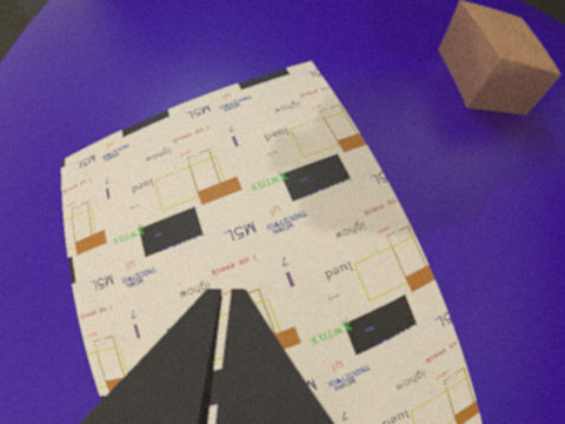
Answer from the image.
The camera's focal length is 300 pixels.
depth to the box seen at (496, 60) ... 148 millimeters
the point at (306, 120) z distance from camera ... 191 millimeters
camera range to the point at (380, 85) ... 202 millimeters
distance camera to the point at (404, 224) ... 167 millimeters
measured depth of the point at (489, 65) ... 156 millimeters
direct distance the box seen at (496, 60)–the point at (489, 65) ... 9 millimeters
